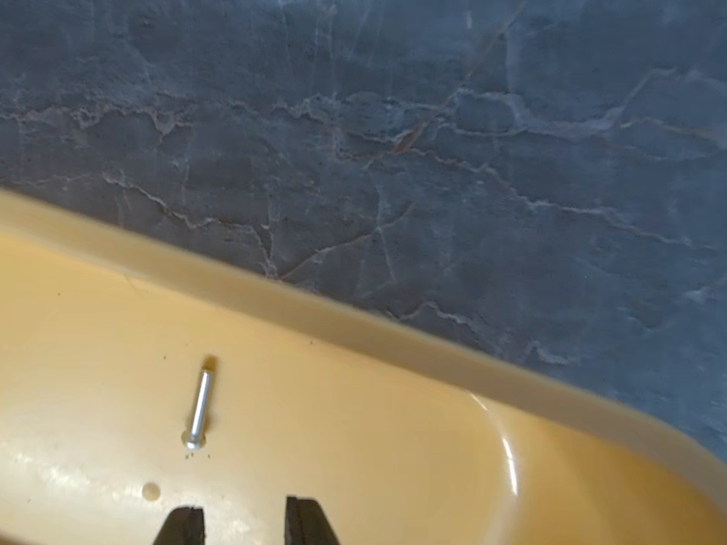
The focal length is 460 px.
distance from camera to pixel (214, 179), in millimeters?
129mm
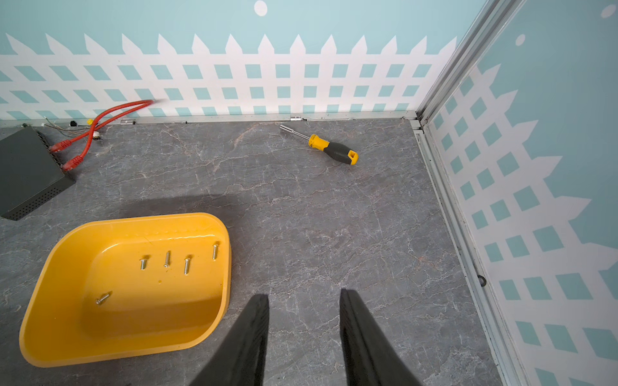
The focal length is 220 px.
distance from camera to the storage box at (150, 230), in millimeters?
360mm
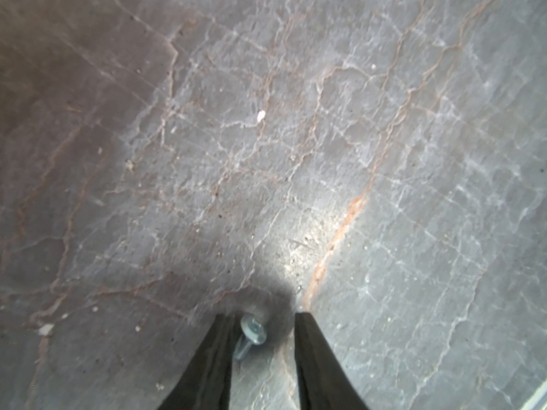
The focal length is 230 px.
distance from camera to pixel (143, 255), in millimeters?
85mm
